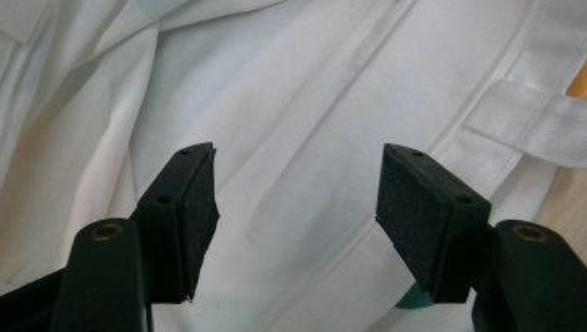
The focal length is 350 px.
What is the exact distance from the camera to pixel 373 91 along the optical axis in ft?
0.55

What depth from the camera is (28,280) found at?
0.587ft

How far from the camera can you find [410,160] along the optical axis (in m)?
0.10

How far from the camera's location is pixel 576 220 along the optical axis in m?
0.17

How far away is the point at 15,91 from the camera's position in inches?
5.70

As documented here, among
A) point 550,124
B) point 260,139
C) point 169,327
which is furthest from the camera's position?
point 260,139

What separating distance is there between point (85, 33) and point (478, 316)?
20.2 centimetres

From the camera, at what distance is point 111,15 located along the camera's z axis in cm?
18.1

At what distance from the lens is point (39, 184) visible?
19.2cm

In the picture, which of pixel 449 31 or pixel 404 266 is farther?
pixel 449 31

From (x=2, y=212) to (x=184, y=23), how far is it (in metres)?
0.15

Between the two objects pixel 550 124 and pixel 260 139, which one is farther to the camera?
pixel 260 139

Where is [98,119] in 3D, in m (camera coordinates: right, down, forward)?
(-0.111, -0.026, 0.195)

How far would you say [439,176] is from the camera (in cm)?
9.1

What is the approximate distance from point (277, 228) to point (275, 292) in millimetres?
28

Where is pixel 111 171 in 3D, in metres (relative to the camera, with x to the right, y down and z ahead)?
(-0.089, 0.003, 0.167)

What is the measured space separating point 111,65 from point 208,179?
13.5cm

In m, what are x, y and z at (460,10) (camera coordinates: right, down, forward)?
(0.077, -0.072, 0.168)

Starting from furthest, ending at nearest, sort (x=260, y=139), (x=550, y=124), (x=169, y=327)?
(x=260, y=139) > (x=169, y=327) > (x=550, y=124)

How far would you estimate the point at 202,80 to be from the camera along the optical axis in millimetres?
208

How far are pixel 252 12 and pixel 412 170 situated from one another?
0.17 m

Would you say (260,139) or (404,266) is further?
(260,139)

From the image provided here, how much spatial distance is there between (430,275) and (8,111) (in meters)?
0.17
